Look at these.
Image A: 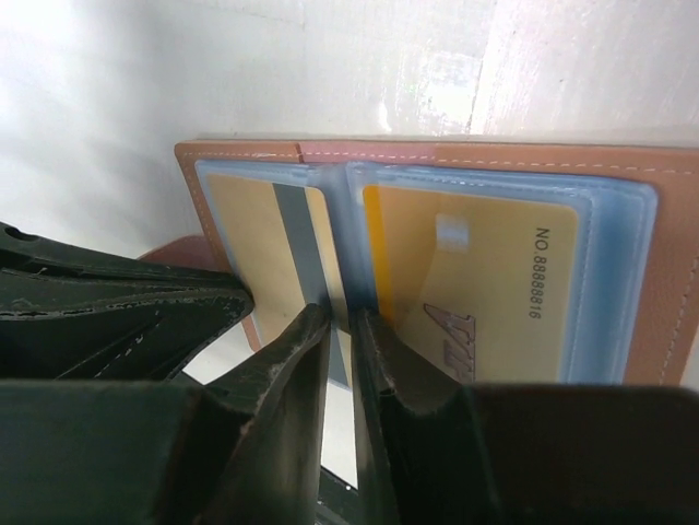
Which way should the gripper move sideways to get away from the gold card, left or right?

Left.

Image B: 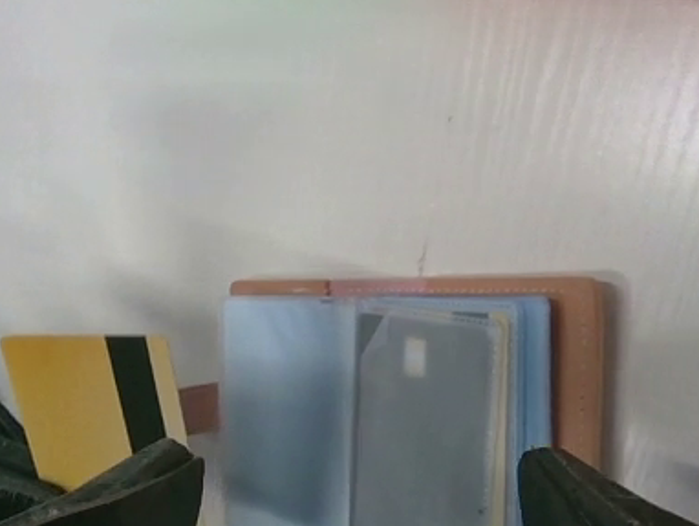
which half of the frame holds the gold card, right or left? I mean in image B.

Left.

